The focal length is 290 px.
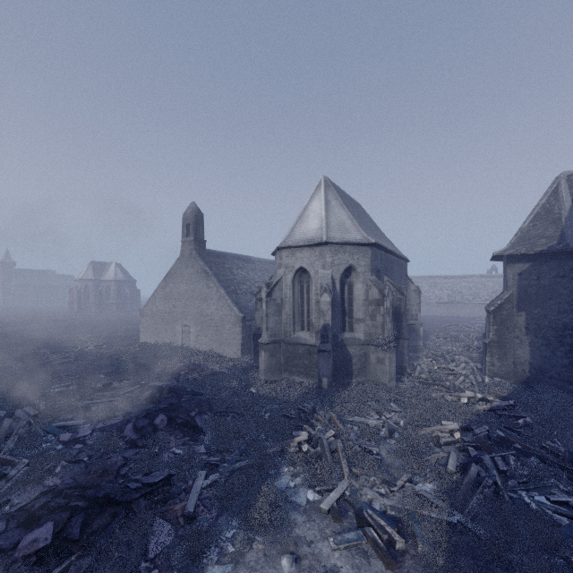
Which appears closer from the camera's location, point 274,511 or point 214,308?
point 274,511

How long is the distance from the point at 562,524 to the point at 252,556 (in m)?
6.55

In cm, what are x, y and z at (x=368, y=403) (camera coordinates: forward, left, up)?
(1252, -358, -510)

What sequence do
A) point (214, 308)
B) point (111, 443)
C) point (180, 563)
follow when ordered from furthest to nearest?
point (214, 308) > point (111, 443) > point (180, 563)

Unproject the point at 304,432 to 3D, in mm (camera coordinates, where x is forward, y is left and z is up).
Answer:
(9477, -607, -4842)

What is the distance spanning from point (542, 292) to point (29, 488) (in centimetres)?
2143

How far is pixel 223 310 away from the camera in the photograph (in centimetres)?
2270

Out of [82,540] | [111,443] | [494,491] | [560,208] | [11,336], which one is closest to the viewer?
[82,540]

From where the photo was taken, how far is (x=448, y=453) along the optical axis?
343 inches

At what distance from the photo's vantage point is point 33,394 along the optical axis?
13156 mm

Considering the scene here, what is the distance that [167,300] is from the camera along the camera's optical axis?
1058 inches

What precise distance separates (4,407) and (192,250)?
16048 millimetres

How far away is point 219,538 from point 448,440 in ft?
24.2

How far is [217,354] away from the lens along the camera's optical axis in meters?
22.2

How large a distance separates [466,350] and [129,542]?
26.5 m

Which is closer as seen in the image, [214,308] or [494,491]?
[494,491]

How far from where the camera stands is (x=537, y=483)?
740cm

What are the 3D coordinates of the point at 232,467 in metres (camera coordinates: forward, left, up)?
(7.87, 1.49, -4.98)

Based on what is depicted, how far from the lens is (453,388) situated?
13656mm

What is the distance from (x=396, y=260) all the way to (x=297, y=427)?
14.6 meters

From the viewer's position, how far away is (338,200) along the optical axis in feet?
55.7

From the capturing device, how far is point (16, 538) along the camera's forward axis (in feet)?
17.4

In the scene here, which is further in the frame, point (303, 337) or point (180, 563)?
point (303, 337)
